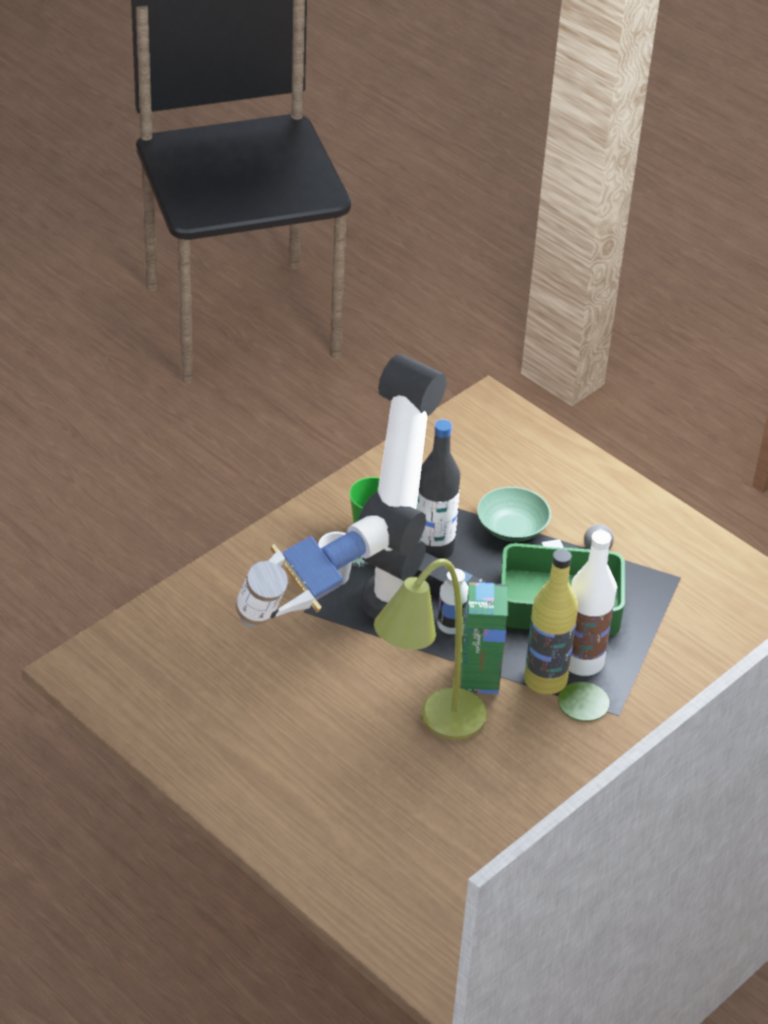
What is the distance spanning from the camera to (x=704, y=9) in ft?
22.415

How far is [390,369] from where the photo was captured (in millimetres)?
3646

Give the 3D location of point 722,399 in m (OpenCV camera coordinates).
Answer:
(0.836, -0.278, 5.468)

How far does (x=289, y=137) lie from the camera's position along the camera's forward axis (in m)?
5.408

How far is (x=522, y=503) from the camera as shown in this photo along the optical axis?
4.177 metres

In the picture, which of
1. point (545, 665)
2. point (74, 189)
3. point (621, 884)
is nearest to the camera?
point (621, 884)

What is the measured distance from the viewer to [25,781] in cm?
449.4

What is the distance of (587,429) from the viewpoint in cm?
536.4

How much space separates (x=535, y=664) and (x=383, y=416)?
165.2 cm

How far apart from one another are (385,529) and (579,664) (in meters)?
0.493

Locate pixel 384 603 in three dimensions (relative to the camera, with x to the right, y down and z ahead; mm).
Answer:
(1, 163, 3946)

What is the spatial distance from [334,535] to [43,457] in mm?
1406

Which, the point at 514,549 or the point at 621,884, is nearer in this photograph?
the point at 621,884

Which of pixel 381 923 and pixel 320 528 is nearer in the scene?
pixel 381 923

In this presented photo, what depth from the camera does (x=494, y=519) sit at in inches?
163.80

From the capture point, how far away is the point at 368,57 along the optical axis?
257.83 inches

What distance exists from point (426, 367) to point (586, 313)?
5.409 feet
